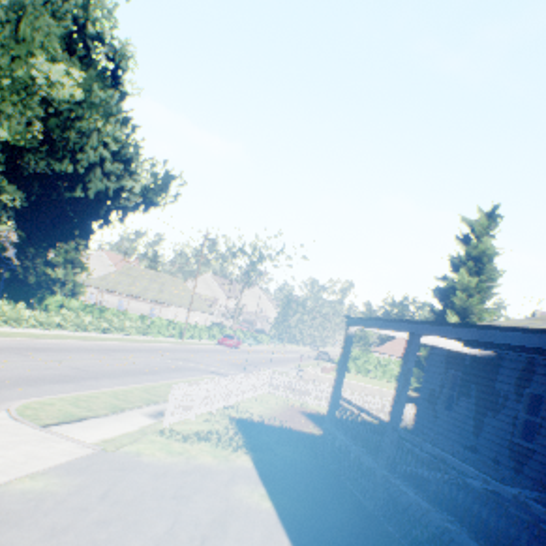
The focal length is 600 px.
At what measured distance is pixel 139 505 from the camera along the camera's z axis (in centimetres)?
1015

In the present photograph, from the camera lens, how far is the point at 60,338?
3533cm

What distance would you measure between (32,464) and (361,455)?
7.43 meters

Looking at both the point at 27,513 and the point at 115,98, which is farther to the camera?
the point at 115,98

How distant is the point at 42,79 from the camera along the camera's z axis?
3366cm

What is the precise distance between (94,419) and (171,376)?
14464mm

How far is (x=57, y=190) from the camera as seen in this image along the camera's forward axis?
36.2 meters

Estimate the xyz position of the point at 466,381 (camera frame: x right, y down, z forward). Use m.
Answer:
(6.70, 3.87, 20.45)

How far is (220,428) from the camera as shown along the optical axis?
18.9 meters

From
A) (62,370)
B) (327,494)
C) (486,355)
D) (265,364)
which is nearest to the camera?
(327,494)

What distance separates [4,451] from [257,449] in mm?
7466

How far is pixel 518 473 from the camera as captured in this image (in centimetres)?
1618

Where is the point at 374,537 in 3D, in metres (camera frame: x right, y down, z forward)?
(1.98, 5.22, 11.22)

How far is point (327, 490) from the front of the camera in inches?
553

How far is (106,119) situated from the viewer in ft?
117

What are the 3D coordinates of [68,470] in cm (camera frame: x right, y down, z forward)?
(-395, 386, 1127)

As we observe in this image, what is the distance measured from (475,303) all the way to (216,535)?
38542mm

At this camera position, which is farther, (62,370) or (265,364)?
(265,364)

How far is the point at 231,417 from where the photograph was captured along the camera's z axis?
21.3 meters

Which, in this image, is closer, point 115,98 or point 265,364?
point 115,98

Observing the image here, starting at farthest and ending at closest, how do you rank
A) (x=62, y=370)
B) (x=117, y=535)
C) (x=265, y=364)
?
1. (x=265, y=364)
2. (x=62, y=370)
3. (x=117, y=535)

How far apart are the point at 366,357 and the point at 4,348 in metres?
54.1

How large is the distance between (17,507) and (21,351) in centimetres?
1909
